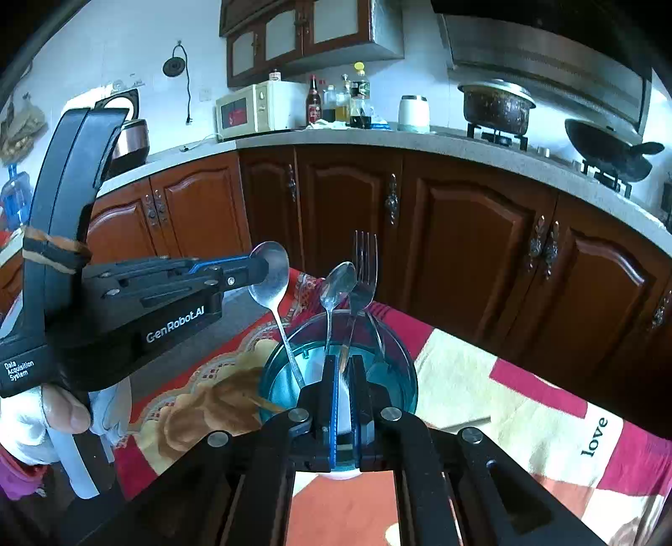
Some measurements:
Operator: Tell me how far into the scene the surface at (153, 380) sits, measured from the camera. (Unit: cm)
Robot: 33.2 centimeters
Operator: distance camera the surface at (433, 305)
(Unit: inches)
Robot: 29.9 inches
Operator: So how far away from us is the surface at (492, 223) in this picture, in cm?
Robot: 52.3 centimeters
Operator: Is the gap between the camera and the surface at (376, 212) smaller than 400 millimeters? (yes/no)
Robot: No
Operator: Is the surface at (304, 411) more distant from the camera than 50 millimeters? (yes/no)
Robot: Yes
